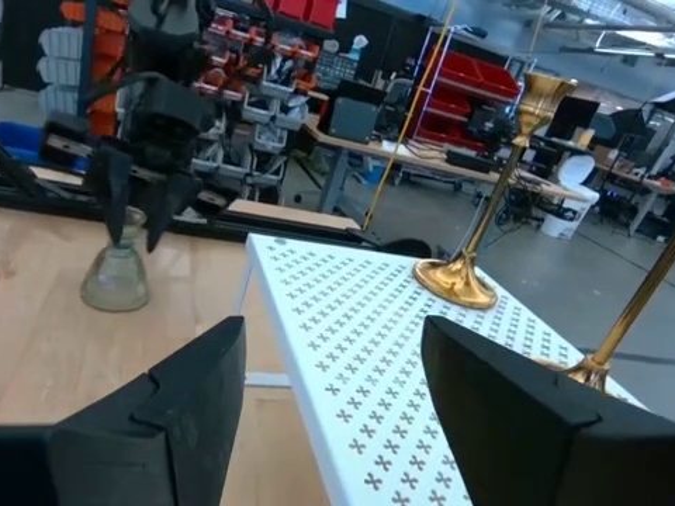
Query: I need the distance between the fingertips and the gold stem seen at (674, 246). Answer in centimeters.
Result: 20.0 cm
